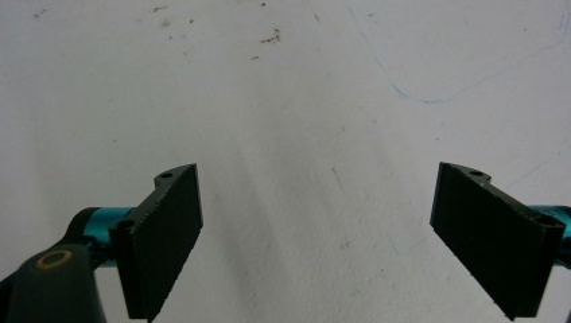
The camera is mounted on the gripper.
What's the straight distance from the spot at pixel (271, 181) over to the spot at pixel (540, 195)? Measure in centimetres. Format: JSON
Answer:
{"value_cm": 18.8}
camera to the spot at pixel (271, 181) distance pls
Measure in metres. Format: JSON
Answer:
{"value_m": 0.171}
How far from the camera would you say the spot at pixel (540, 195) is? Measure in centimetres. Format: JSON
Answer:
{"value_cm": 20.1}
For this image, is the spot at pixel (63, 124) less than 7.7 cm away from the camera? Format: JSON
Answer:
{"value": false}
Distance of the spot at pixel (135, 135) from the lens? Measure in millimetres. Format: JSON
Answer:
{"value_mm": 163}
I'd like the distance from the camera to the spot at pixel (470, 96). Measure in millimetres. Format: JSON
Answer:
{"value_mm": 204}
